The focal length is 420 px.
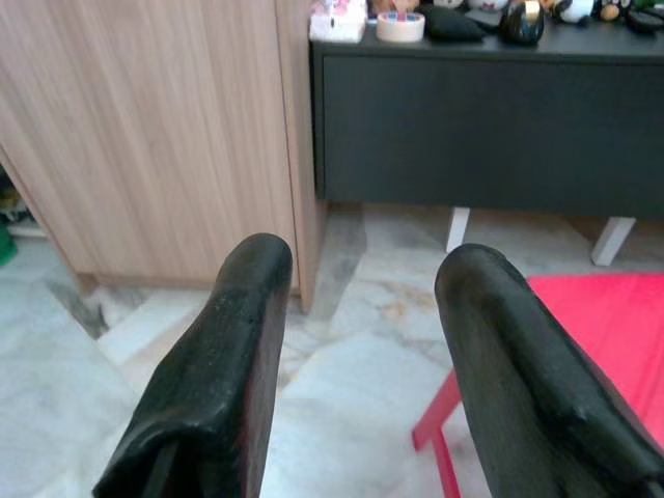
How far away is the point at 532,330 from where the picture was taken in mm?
69

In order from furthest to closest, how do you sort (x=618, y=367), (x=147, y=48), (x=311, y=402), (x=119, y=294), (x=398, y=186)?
(x=119, y=294) > (x=398, y=186) > (x=311, y=402) > (x=147, y=48) > (x=618, y=367)

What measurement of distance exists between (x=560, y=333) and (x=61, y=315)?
1.179 metres

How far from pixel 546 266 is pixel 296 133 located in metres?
0.816

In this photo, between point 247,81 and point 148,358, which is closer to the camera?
point 247,81

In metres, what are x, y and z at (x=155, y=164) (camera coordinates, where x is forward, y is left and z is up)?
(0.765, 0.331, 0.155)

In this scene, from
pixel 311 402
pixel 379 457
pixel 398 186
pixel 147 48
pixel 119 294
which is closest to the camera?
pixel 147 48

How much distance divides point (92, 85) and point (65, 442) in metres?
0.651

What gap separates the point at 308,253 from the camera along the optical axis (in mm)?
937

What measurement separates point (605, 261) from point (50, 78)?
4.325 feet

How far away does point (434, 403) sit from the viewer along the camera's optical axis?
687mm

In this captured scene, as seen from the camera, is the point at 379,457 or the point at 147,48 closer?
the point at 147,48

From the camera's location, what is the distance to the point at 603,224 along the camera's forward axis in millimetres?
1284

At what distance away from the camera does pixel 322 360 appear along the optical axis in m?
0.921

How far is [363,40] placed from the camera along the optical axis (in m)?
0.775

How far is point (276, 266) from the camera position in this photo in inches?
3.75

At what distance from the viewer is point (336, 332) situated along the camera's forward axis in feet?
3.218

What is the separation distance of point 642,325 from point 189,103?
685 millimetres

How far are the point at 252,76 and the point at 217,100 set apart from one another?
0.075 m

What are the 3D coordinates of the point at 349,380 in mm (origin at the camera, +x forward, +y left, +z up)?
(886, -28, -277)

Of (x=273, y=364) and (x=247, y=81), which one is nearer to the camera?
(x=273, y=364)

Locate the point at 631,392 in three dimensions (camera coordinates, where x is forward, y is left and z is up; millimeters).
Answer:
(367, -260, -126)

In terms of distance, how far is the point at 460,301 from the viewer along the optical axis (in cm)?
9.2
